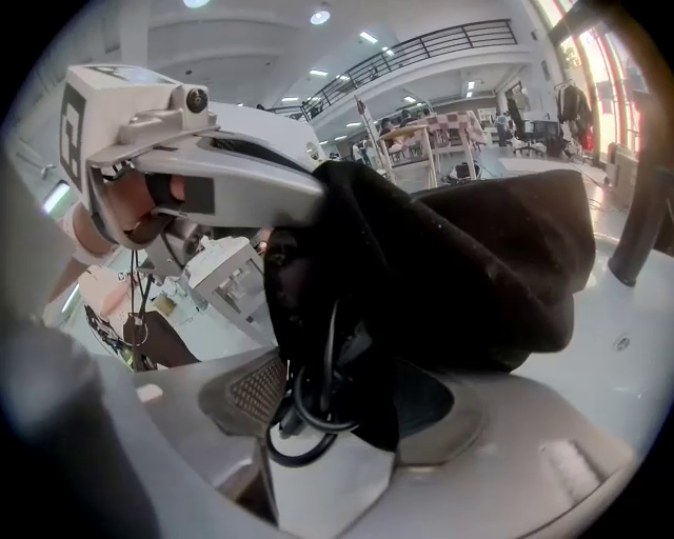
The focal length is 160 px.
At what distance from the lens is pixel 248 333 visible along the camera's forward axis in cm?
92.8

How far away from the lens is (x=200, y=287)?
67.8cm

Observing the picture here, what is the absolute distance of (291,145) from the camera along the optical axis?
3.408 metres

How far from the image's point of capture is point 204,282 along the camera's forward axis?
69.4 centimetres

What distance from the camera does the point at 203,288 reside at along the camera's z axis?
69.1cm

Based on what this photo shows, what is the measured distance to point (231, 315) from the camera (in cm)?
82.2

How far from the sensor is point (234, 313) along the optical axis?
0.838 meters

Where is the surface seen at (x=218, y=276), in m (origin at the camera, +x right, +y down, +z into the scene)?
(-0.641, 0.036, 0.748)

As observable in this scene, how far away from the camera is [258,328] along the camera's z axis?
1012mm

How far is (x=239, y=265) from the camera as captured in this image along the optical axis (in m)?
0.831
